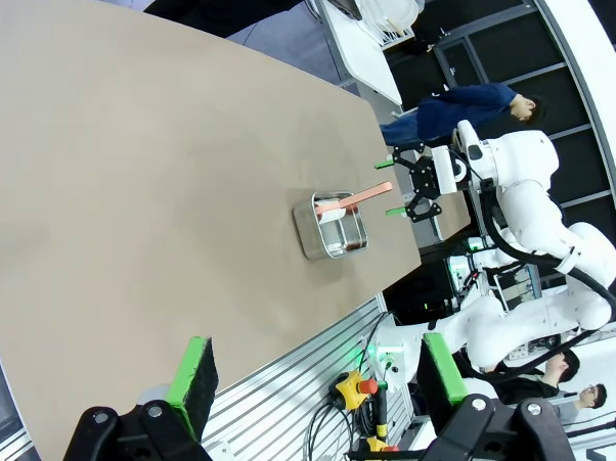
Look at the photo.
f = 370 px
Prompt: Compare the depth of the surface at x=555, y=48 and the surface at x=304, y=211; which is closer to the camera?
Response: The surface at x=304, y=211

Prompt: Distance, the surface at x=13, y=331 to the surface at x=555, y=48?
Response: 514.3 cm

Prompt: What is the distance between the surface at x=497, y=334 and the surface at x=304, y=211, measured point to point?
Response: 61.3 cm

Prompt: Which is the more faraway one, the surface at x=497, y=334 or the surface at x=85, y=42?
Response: The surface at x=497, y=334

Prompt: Answer this for the image: the surface at x=437, y=52 closer to the camera than the surface at x=223, y=172?
Response: No

Prompt: For this image, determine the depth of the surface at x=13, y=331.
Response: 26.7 cm

